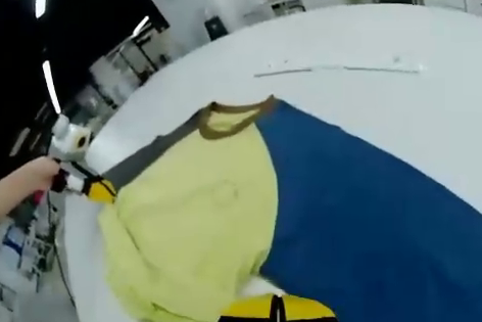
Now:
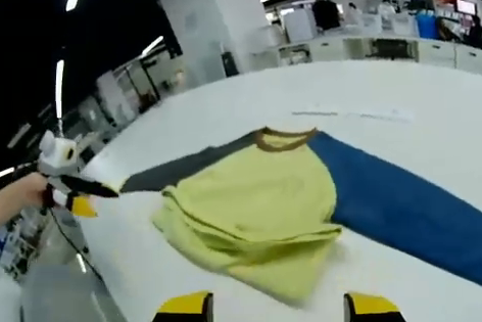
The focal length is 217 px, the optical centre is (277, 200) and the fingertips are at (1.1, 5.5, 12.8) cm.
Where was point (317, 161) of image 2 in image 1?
[262, 150]
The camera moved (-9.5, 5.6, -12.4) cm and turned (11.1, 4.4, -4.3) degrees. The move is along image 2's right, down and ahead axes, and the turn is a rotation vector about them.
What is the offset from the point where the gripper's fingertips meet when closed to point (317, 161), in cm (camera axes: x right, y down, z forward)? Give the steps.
Match in image 1: (262, 150)
Lens distortion: small
Corrected for the turn = (262, 150) rotated by (-11.1, -4.4, 4.3) degrees = (248, 191)
Parallax in x = 248 - 317 = -69 px
Pixels from centre = 248 - 277 = -29 px
Depth = (focal length * move right - pixels from centre * move ahead) / parallax = (217 * (-9.5) - (-29) * (-12.4)) / (-69) = (-2061.5 - 359.6) / (-69) = -2421.1 / (-69) = 35.1 cm
Right of the camera: about 6.5 cm
Down from the camera: about -6.5 cm
Offset = (right, down, depth) - fingertips = (6.5, -6.5, 35.1) - (1.1, 5.5, 12.8) = (5.4, -12.0, 22.3) cm
Between the fingers? no
